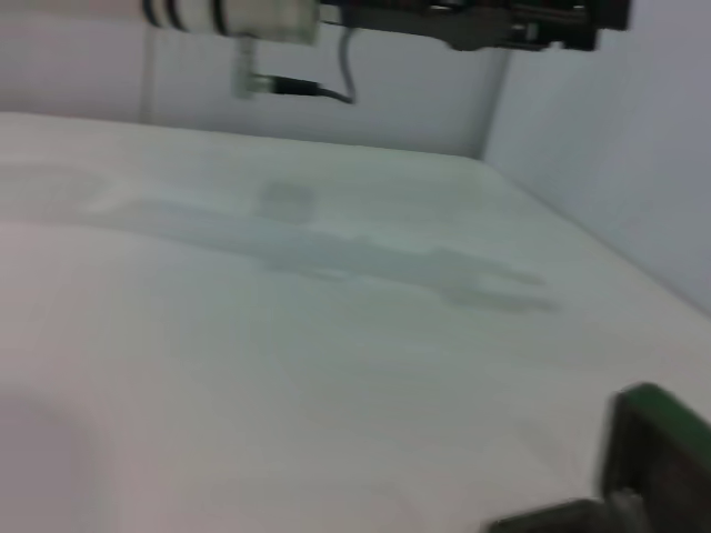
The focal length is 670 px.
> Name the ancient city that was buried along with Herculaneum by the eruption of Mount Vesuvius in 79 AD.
The city was Pompeii.
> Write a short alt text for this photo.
A robotic arm with a black gripper extends above a white surface, casting a soft shadow.
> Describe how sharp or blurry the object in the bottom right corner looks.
Blurry and out of focus
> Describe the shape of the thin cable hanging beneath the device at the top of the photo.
Curved, like a hook
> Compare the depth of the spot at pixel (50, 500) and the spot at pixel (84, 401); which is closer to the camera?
The spot at pixel (50, 500)
